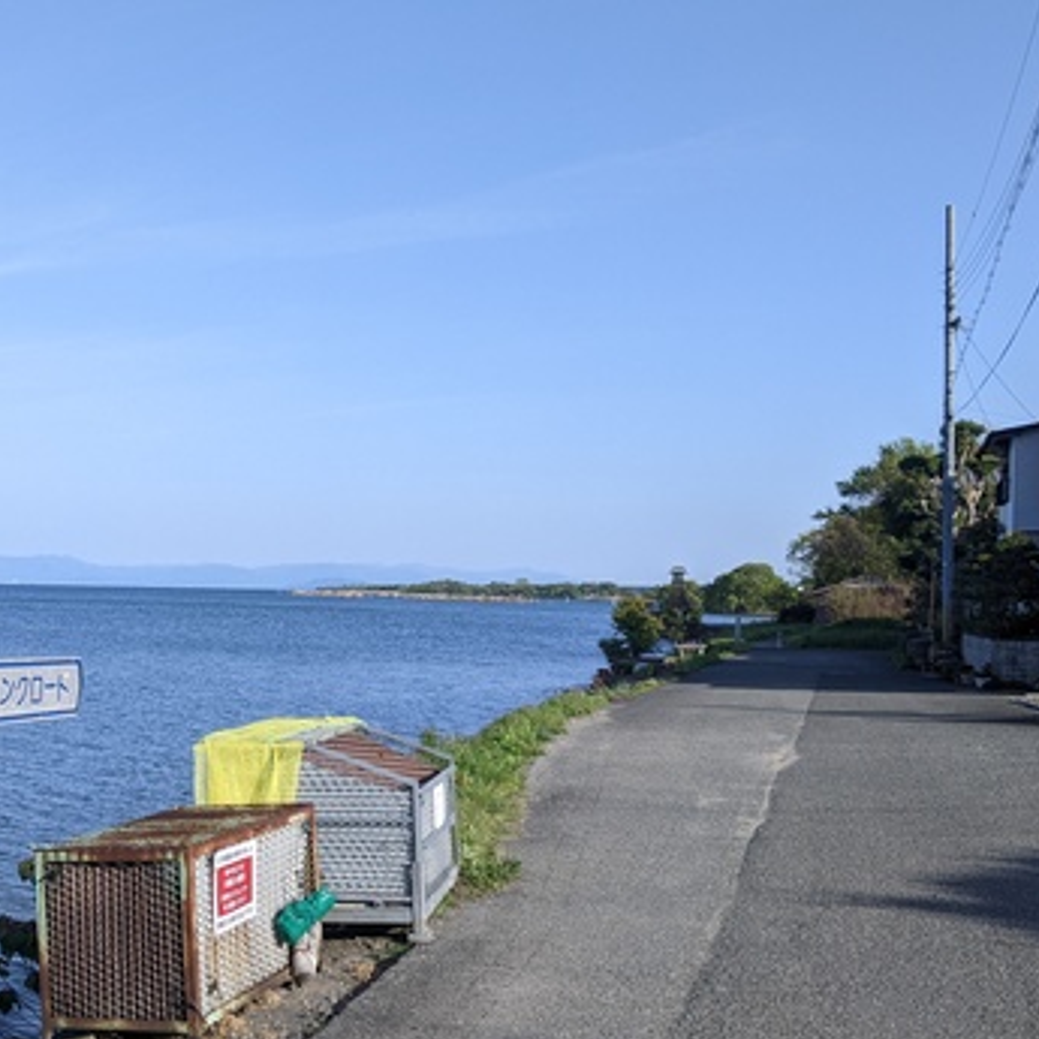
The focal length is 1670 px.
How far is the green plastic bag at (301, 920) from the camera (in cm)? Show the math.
Opposite edges: (276, 937), (330, 891)
True size ≈ 36.2 cm
Apparent size = √((330 − 276)² + (937 − 891)²) = 71 px
Distance = focal length × true size ÷ apparent size = 1670 × 36.2 ÷ 71 = 851.5 cm
